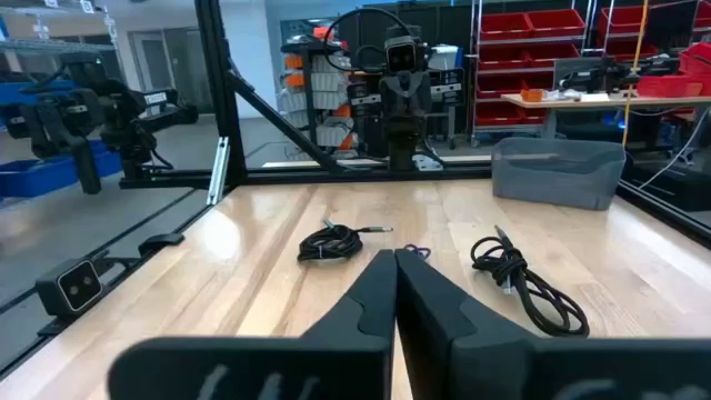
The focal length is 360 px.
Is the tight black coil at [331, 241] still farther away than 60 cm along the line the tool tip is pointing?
No.
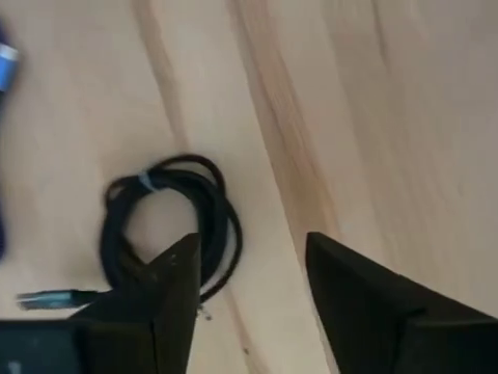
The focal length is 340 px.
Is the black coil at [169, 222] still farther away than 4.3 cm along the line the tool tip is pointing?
Yes.
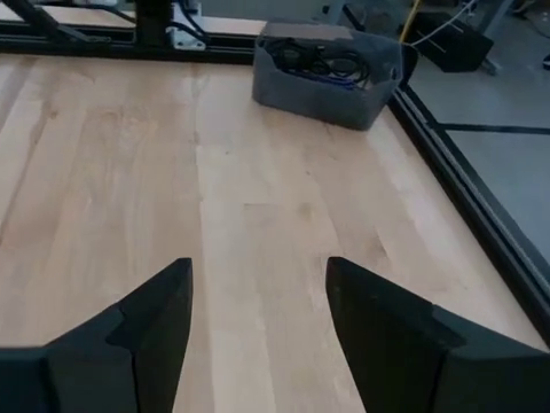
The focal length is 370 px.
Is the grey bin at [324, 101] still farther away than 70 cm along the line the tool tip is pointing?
No.
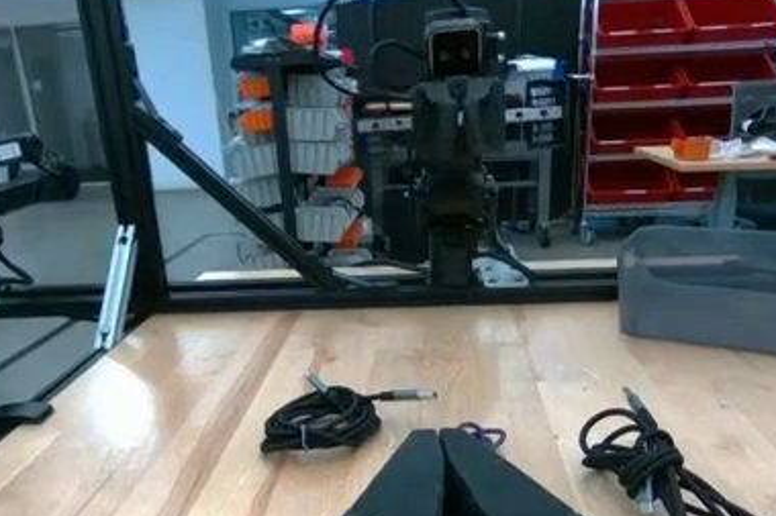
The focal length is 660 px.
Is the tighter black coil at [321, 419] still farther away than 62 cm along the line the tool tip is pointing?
No.
